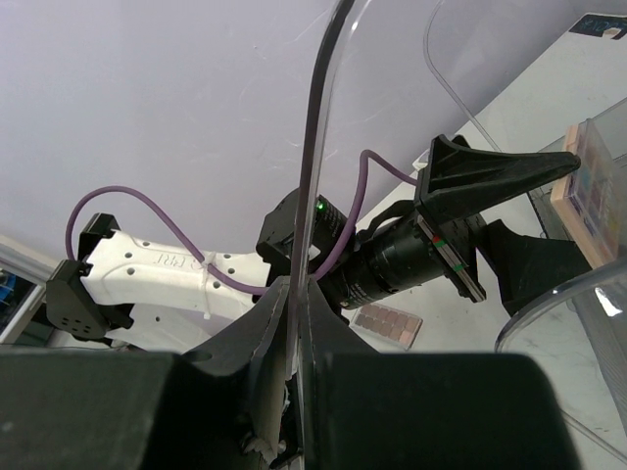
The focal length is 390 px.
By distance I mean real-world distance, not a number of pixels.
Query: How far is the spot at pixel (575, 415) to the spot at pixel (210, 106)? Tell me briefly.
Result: approx 70.8cm
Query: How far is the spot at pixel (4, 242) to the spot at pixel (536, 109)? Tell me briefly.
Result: approx 96.7cm
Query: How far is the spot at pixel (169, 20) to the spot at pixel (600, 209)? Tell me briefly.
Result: approx 61.3cm
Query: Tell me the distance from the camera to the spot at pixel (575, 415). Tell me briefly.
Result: Approximately 3.1cm.
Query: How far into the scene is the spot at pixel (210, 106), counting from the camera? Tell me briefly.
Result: 66.2cm, roughly.
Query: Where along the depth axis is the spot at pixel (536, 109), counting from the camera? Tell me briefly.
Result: Estimated at 60.0cm.
